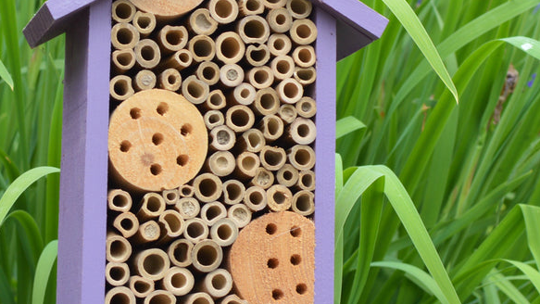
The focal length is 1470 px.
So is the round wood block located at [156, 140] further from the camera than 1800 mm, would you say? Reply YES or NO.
NO
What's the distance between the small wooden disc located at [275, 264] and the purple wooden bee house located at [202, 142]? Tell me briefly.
About 84 mm apart.
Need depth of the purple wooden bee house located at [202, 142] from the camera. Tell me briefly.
860 mm from the camera.
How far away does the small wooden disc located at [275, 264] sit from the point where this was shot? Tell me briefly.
About 865 mm.
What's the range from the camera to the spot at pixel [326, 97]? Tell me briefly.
Roughly 893 mm from the viewpoint.
